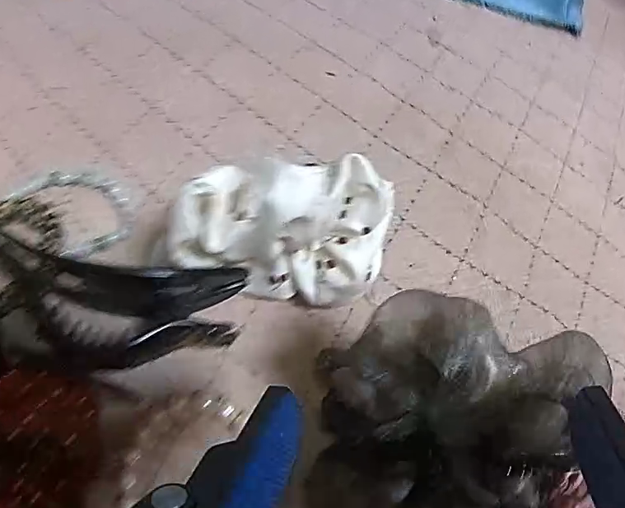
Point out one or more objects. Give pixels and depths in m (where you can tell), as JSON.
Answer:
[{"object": "pink quilted bed", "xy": [525, 141], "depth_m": 0.279}, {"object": "grey sheer scrunchie", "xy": [443, 445]}, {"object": "white spotted scrunchie", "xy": [295, 227], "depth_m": 0.158}]

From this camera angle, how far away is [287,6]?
0.993ft

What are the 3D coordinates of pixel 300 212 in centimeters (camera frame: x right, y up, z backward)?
(-0.4, 1.2, -15.1)

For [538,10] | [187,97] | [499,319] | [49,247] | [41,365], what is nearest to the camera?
[41,365]

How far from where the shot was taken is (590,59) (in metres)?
0.347

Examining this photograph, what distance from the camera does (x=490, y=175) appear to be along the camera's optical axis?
25.9cm

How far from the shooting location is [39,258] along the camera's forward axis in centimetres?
15.7

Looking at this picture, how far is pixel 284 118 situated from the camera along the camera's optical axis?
255mm

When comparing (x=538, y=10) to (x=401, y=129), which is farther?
(x=538, y=10)

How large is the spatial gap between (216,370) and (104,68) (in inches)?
6.91

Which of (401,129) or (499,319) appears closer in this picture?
(499,319)

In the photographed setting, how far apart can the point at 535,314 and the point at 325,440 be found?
0.117m

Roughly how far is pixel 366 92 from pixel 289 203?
0.491ft

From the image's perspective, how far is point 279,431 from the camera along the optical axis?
0.345 feet

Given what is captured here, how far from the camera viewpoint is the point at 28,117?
22.7 cm

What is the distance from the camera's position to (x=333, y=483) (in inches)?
6.03

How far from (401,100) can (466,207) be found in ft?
0.250

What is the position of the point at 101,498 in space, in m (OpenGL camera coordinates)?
(-0.081, -0.084, -0.156)
